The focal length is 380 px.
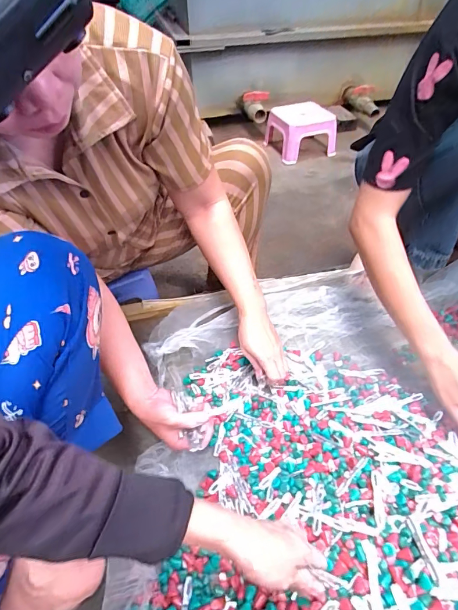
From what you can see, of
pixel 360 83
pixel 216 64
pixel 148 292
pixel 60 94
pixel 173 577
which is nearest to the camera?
pixel 60 94

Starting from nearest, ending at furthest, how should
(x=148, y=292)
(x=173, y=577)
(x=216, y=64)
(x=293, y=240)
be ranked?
1. (x=173, y=577)
2. (x=148, y=292)
3. (x=293, y=240)
4. (x=216, y=64)

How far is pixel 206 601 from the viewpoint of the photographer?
45.9 centimetres

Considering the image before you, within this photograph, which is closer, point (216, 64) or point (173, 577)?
point (173, 577)

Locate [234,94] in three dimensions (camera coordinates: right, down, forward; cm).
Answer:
(2.6, -99.4, 177.5)

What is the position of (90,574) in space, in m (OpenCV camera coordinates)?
(-0.154, 0.302, 0.421)

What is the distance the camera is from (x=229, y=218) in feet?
2.055

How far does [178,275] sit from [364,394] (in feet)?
2.150

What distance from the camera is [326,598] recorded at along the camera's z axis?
42.3 centimetres

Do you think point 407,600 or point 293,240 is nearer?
point 407,600

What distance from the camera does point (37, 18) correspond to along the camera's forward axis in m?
0.183

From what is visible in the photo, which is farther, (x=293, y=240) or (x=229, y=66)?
(x=229, y=66)

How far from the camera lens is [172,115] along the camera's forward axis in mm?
493

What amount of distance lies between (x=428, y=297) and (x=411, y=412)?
0.773 feet

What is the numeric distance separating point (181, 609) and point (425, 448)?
0.388m

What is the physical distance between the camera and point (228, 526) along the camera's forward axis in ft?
1.097

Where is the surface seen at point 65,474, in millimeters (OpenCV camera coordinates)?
(-126, 131, 290)

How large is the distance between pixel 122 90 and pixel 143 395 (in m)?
0.406

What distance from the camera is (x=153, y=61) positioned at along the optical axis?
0.448m

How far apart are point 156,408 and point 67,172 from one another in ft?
1.102

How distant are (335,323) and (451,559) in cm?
40.6

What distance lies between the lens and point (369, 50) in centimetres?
174.3

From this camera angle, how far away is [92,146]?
1.526 feet
